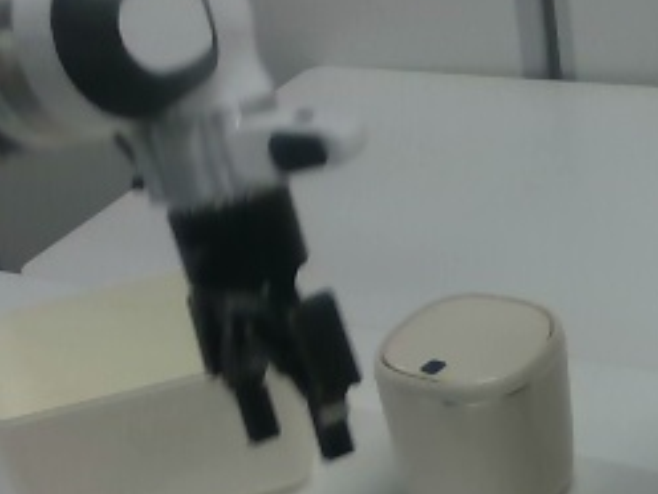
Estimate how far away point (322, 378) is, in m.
0.924
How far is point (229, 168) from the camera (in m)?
0.909
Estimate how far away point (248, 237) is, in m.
0.927
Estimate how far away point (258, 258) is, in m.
0.933
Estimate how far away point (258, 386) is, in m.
1.032
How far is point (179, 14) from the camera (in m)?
0.840
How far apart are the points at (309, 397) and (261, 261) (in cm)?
8.3
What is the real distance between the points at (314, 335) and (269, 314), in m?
0.040
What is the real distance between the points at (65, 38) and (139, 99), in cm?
4.9
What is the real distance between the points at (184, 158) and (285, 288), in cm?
9.5
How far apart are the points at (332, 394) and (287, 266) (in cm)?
8.2
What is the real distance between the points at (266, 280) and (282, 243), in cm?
2.4
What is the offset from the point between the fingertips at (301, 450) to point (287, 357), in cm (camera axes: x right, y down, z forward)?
-0.3, -5.6, -4.1
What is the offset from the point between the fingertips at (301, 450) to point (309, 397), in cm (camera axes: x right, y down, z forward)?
1.3, -3.2, -6.3
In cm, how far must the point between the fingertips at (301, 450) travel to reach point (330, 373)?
7.3
